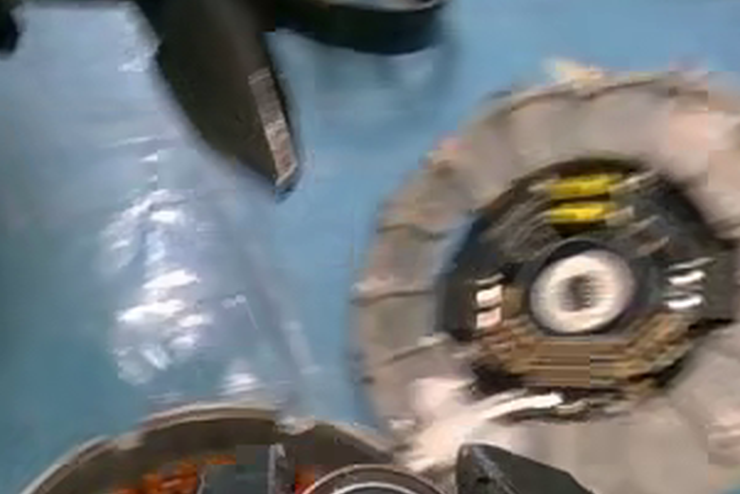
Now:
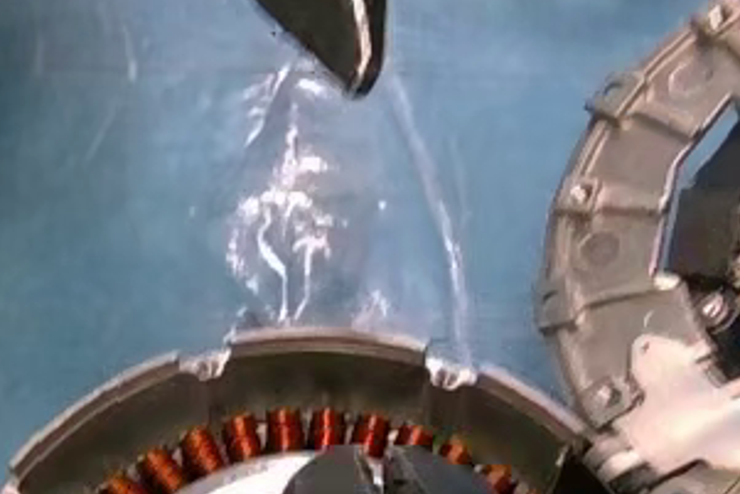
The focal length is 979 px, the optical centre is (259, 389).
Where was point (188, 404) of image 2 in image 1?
[117, 470]
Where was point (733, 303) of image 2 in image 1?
[474, 348]
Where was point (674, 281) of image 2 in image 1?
[443, 337]
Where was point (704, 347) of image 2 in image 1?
[463, 382]
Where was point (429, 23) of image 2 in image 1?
hidden
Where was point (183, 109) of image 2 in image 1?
[66, 244]
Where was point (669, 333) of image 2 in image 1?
[440, 375]
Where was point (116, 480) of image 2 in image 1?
out of view
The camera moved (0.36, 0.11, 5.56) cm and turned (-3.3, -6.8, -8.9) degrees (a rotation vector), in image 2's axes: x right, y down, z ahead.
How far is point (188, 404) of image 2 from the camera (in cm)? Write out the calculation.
In image 1: (117, 470)
Lens distortion: small
Corrected for the turn = (117, 470) rotated by (3.3, 6.8, 8.9) degrees = (228, 399)
Shift in x = 228 - 188 = 40 px
Pixels from centre = 228 - 259 = -31 px
Depth = (focal length * move right - pixels from centre * move ahead) / shift = (979 * 0.36 - (-31) * 5.56) / 40 = (352.44 - (-172.36)) / 40 = 524.8 / 40 = 13.1 cm
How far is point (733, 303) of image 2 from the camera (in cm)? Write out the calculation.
In image 1: (474, 348)
Lens distortion: small
Corrected for the turn = (474, 348) rotated by (3.3, 6.8, 8.9) degrees = (609, 333)
Shift in x = 609 - 733 = -124 px
Pixels from centre = 609 - 259 = 350 px
Depth = (focal length * move right - pixels from centre * move ahead) / shift = (979 * 0.36 - 350 * 5.56) / (-124) = (352.44 - 1946) / (-124) = -1593.56 / (-124) = 12.9 cm
